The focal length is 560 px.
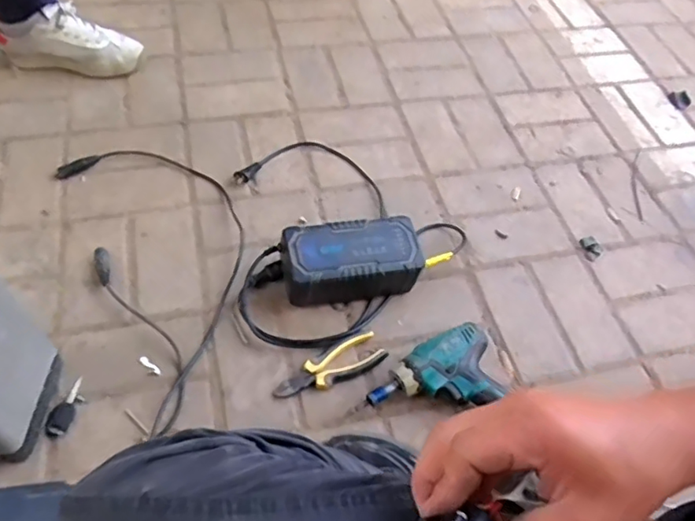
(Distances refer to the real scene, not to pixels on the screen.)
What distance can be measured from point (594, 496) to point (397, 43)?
1.056 m

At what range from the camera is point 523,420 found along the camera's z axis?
0.267 meters

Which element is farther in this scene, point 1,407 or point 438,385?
point 438,385

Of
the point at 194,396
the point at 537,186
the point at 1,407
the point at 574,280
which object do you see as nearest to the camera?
the point at 1,407

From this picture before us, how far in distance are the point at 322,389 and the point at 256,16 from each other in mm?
836

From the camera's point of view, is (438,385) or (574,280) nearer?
(438,385)

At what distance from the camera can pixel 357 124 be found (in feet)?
3.423

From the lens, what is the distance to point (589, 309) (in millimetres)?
863

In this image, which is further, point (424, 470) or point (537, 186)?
point (537, 186)

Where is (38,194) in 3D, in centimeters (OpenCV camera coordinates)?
(-48.9, -10.4, 88.6)

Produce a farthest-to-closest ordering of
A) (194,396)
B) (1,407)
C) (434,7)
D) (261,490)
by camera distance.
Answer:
(434,7), (194,396), (1,407), (261,490)

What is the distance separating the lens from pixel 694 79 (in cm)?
119.1

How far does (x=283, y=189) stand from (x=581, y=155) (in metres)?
0.556

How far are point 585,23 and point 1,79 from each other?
1209 mm

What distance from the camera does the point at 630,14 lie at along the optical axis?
1.304 metres

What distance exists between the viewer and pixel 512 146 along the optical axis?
1046 mm

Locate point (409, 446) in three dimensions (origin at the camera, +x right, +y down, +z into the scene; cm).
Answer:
(7.7, 23.1, 69.8)

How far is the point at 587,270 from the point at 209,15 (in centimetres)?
91.5

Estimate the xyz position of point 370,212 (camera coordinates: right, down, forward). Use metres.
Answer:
(0.037, -0.078, 0.924)

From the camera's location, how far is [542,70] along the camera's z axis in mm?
1160

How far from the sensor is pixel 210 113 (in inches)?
39.41

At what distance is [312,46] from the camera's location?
3.661 ft

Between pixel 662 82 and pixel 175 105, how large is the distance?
0.999 m
